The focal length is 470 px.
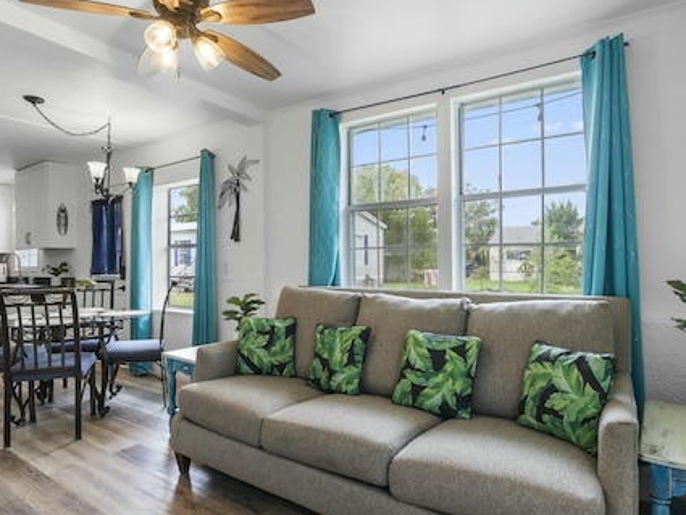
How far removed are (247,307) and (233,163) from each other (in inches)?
59.2

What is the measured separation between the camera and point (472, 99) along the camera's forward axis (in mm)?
3319

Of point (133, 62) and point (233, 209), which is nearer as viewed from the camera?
point (133, 62)

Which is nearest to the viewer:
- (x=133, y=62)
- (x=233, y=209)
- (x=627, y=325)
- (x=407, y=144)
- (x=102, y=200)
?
(x=627, y=325)

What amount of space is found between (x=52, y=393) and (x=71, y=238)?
2.84 metres

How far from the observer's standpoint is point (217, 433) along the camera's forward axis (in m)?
2.45

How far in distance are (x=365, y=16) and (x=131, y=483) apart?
286cm

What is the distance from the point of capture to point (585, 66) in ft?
9.00

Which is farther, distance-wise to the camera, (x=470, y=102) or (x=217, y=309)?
(x=217, y=309)

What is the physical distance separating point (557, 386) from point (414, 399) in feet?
2.14

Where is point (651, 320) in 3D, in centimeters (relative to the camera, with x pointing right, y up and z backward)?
(165, -34, -262)

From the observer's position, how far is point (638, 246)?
2.65m

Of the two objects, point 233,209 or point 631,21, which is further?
point 233,209

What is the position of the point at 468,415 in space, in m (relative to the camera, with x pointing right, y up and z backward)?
(0.58, -0.73, -2.22)

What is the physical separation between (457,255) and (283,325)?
1318 mm

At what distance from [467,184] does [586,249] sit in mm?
957

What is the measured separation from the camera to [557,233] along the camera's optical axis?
3054 mm

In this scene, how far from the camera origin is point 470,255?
11.0ft

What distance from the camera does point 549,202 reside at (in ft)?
10.1

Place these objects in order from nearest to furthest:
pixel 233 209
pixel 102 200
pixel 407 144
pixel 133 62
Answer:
pixel 133 62 → pixel 407 144 → pixel 233 209 → pixel 102 200

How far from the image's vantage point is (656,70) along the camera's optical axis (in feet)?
8.65

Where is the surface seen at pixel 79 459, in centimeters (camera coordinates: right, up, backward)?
(-159, -122, -280)

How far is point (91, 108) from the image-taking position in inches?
160
